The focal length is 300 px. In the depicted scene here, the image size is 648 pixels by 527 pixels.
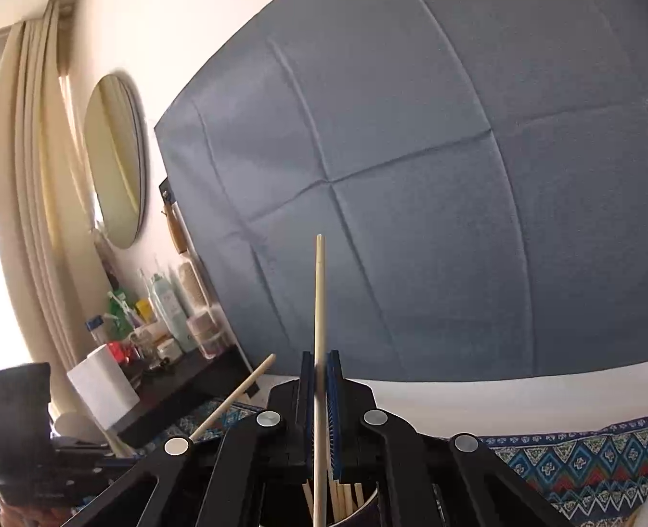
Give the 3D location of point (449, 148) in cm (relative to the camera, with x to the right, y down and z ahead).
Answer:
(12.9, -12.0, 27.0)

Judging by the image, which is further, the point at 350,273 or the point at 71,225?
the point at 71,225

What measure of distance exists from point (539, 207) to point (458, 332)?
181mm

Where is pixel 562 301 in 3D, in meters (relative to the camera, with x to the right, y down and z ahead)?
(0.264, 0.035, 0.246)

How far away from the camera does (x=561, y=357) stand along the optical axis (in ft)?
0.855

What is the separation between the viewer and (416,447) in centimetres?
6.4

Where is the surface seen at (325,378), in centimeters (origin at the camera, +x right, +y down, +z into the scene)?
(0.1, 4.7, 11.5)

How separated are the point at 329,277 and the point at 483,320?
0.216 m

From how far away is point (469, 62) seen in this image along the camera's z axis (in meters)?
0.223

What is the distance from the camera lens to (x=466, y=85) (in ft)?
0.771

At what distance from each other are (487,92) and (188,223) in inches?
22.55

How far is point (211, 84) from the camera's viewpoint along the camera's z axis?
41.0 cm

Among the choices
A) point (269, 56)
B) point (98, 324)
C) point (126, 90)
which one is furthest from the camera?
point (98, 324)

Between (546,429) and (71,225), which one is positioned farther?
(71,225)

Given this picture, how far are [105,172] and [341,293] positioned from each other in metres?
0.881

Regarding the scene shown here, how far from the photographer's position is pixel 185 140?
0.492 metres

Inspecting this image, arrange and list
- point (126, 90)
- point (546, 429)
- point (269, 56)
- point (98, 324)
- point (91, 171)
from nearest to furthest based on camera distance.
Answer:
point (546, 429), point (269, 56), point (126, 90), point (98, 324), point (91, 171)

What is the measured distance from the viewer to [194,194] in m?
0.529

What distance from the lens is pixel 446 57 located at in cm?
23.3

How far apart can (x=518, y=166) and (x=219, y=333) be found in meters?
0.632

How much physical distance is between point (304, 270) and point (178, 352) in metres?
0.476

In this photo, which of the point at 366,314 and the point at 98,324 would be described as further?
the point at 98,324

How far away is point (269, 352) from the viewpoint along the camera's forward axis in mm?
575
